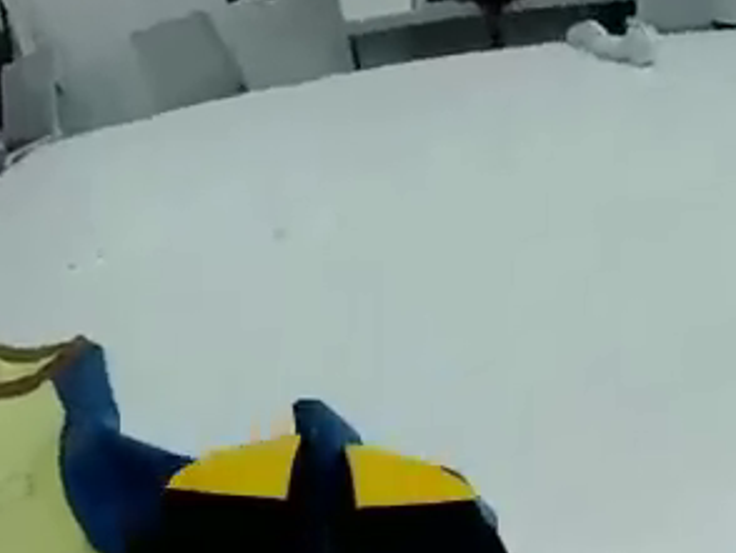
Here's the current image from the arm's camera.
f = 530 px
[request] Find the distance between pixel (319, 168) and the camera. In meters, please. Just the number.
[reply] 0.595
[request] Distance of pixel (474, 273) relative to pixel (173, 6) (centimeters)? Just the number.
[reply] 253.0
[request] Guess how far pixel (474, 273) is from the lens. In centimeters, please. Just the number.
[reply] 38.1
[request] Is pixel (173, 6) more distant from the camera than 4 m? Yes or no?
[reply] no
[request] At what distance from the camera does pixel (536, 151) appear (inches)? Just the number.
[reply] 20.9
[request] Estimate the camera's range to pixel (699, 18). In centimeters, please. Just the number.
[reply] 154.2
